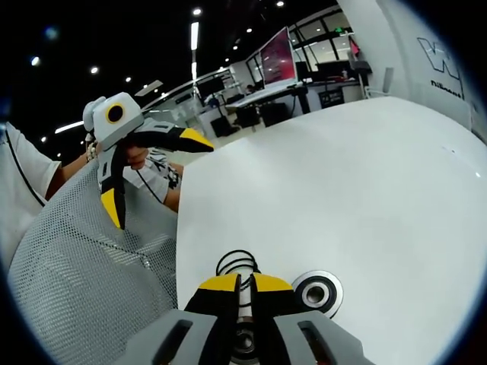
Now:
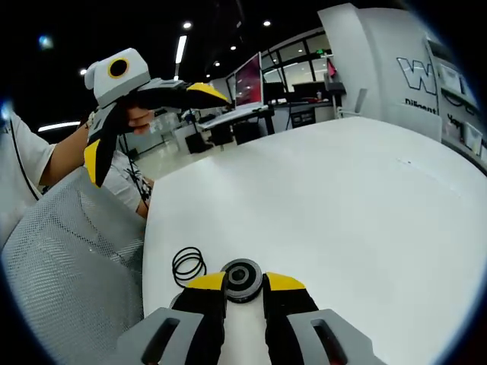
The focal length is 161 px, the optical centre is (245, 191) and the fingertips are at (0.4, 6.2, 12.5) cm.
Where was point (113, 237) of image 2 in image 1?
[139, 230]
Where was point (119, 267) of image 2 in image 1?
[146, 262]
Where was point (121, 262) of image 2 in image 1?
[148, 257]
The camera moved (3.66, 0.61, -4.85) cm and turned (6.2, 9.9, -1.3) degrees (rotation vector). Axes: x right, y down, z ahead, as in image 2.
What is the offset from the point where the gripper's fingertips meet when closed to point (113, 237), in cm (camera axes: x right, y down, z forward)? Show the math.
In image 1: (139, 230)
Lens distortion: too large to triangulate
Depth ≈ 19.2 cm
Right of the camera ≈ -21.9 cm
Down from the camera ≈ 7.6 cm
From the fingertips = (right, down, depth) − fingertips = (-21.9, 7.6, 19.2) − (0.4, 6.2, 12.5) = (-22.3, 1.4, 6.7) cm
Between the fingers? no
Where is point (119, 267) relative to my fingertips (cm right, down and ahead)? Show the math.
In image 1: (146, 262)
Lens distortion: too large to triangulate
Depth ≈ 16.5 cm
Right of the camera ≈ -19.0 cm
Down from the camera ≈ 11.3 cm
From the fingertips = (right, down, depth) − fingertips = (-19.0, 11.3, 16.5) − (0.4, 6.2, 12.5) = (-19.4, 5.1, 4.0) cm
Between the fingers? no
